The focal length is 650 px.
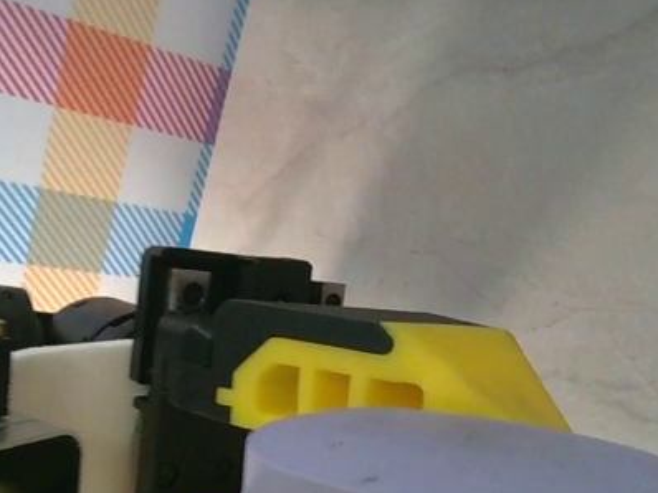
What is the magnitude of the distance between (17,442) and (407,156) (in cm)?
38.6

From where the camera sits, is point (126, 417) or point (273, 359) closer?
point (273, 359)

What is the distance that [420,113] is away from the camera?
18.29 inches

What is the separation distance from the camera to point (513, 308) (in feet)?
1.24

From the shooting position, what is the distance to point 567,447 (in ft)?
0.27

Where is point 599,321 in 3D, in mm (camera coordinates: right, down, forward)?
(135, 39, 338)

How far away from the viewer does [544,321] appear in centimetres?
36.2

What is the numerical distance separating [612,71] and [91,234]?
560 millimetres

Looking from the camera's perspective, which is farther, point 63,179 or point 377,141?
point 63,179

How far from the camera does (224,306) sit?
13.2 cm

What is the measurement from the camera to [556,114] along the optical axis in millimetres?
379

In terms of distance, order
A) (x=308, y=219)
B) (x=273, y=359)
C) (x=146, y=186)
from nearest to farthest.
(x=273, y=359) < (x=308, y=219) < (x=146, y=186)

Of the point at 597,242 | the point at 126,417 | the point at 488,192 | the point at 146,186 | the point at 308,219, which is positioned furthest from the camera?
the point at 146,186

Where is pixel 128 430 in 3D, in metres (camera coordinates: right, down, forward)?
(-0.050, 0.046, 0.156)

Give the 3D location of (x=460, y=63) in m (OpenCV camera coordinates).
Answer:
(0.084, -0.118, 0.443)

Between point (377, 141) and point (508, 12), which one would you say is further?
point (377, 141)

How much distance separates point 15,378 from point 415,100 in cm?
38.1

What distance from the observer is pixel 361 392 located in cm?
11.6

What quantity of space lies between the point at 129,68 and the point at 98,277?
0.24 meters

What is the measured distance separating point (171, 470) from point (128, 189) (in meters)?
0.63

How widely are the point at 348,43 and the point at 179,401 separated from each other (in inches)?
17.95

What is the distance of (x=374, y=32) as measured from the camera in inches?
20.45

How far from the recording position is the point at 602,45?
0.36 metres
